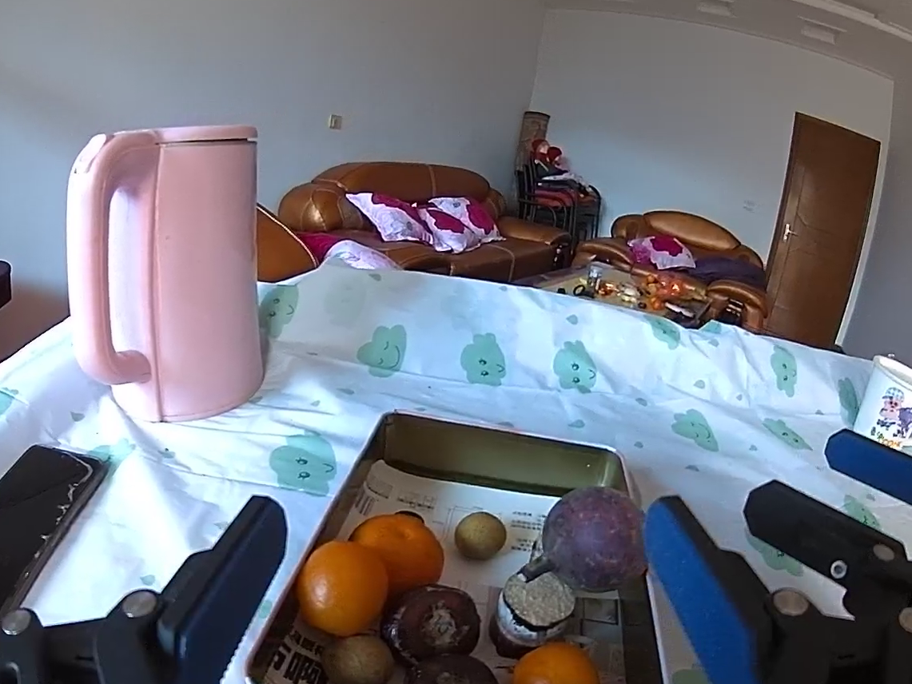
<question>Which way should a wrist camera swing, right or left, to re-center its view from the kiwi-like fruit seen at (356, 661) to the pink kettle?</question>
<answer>left</answer>
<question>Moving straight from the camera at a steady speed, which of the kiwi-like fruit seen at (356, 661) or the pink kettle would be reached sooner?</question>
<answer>the kiwi-like fruit</answer>
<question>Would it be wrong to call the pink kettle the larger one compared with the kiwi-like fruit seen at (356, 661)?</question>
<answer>no</answer>
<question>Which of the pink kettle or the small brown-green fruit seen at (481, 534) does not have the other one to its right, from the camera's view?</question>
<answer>the small brown-green fruit</answer>
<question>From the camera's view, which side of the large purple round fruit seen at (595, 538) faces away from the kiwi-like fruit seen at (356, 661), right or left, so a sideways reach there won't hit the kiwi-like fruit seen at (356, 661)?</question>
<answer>right</answer>
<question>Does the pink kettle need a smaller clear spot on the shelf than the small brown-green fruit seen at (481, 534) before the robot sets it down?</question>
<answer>no</answer>
